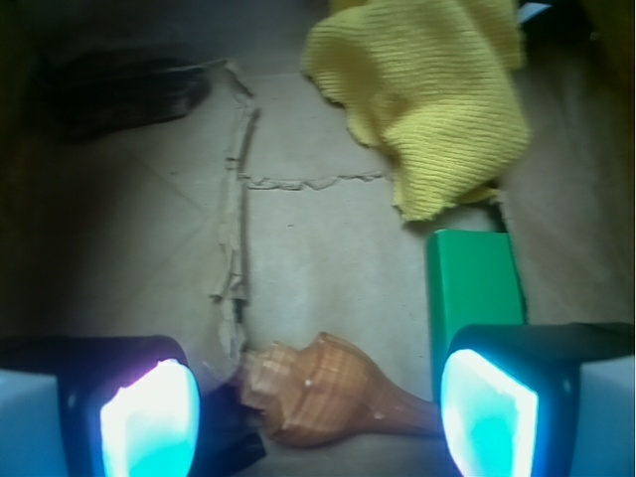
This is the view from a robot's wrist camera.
1. What is the distance between the camera and the dark scrap at pixel <109, 94> in cm? Round it. Leave out the unit.
14
2. Estimate how far from the lens the flat green block at pixel <475, 283> is. Report lengths in cm. Round it. Leave out the unit.
11
3. Need to know the nearer one: the fuzzy yellow cloth at pixel <427, 98> or point <303, 74>.
fuzzy yellow cloth at pixel <427, 98>
